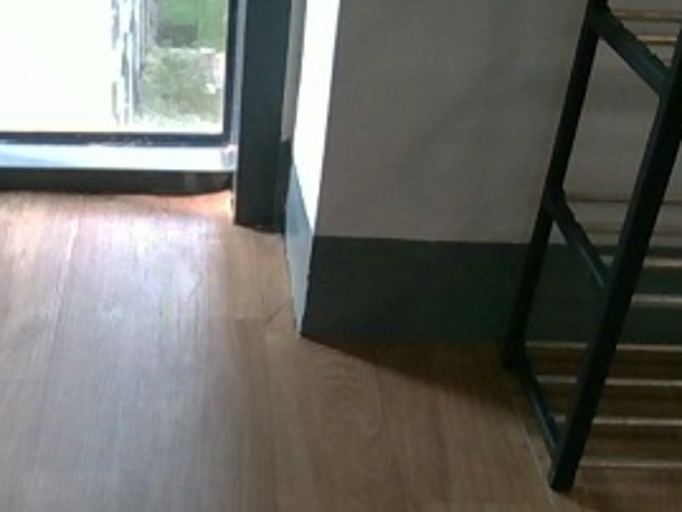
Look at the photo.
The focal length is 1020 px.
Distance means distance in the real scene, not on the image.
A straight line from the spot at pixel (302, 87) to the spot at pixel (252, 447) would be 0.429m long.
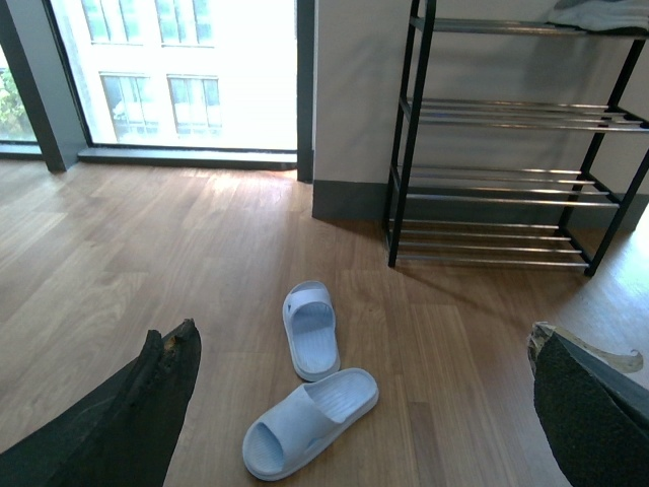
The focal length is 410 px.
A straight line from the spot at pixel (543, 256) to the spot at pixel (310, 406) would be 0.729m long.
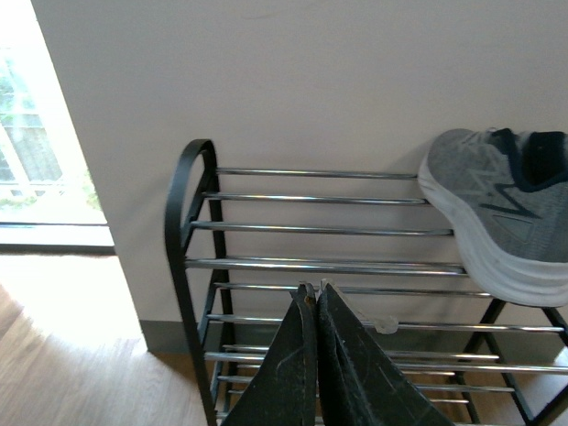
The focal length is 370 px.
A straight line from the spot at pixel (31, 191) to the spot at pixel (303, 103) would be 1.148m long.
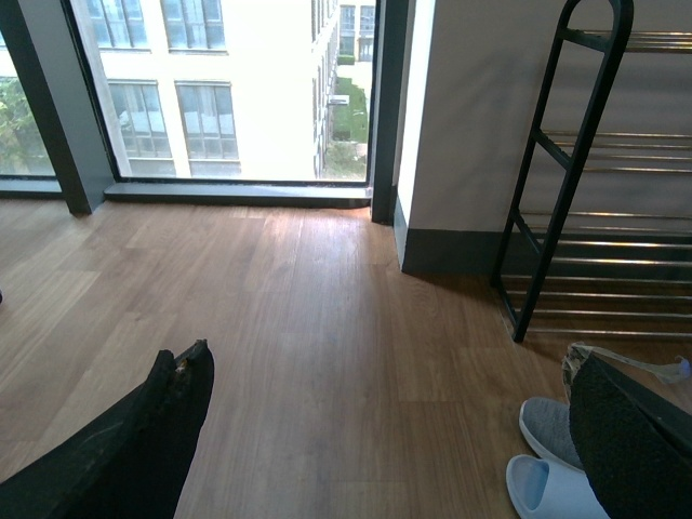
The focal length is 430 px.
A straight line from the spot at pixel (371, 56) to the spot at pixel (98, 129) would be 0.850m long.
